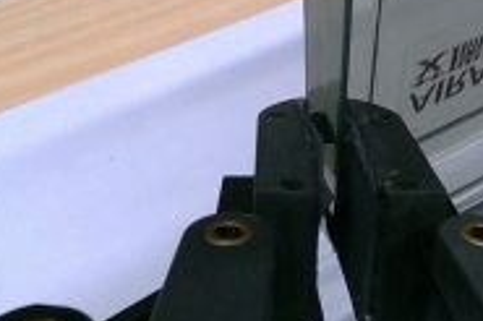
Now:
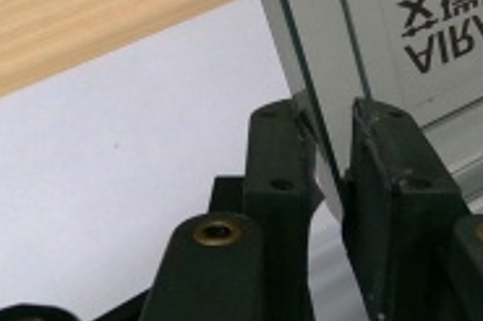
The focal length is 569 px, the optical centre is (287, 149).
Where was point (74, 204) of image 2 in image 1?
[74, 210]
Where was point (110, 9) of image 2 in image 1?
[103, 30]
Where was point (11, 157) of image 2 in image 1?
[15, 167]
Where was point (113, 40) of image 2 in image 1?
[105, 60]
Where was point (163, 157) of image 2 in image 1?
[155, 169]
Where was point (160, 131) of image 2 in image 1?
[153, 146]
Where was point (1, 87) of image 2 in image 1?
out of view
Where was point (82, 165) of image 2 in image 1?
[81, 175]
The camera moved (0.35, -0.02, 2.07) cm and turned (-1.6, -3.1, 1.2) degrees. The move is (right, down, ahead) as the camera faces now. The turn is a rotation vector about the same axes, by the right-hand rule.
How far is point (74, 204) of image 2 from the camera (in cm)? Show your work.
Same point in image 1: (74, 210)
Lens distortion: small
Corrected for the turn = (74, 210) rotated by (1.6, 3.1, -1.2) degrees = (110, 197)
Parallax in x = 110 - 74 = 36 px
Pixels from centre = 110 - 287 = -177 px
Depth = (focal length × move right - pixels from centre × move ahead) / parallax = (569 × 0.35 - (-177) × 2.07) / 36 = (199.15 - (-366.39)) / 36 = 565.54 / 36 = 15.7 cm
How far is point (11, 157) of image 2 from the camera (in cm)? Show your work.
Same point in image 1: (15, 167)
Lens distortion: small
Corrected for the turn = (15, 167) rotated by (1.6, 3.1, -1.2) degrees = (52, 156)
Parallax in x = 52 - 11 = 41 px
Pixels from centre = 52 - 287 = -235 px
Depth = (focal length × move right - pixels from centre × move ahead) / parallax = (569 × 0.35 - (-235) × 2.07) / 41 = (199.15 - (-486.45)) / 41 = 685.6 / 41 = 16.7 cm
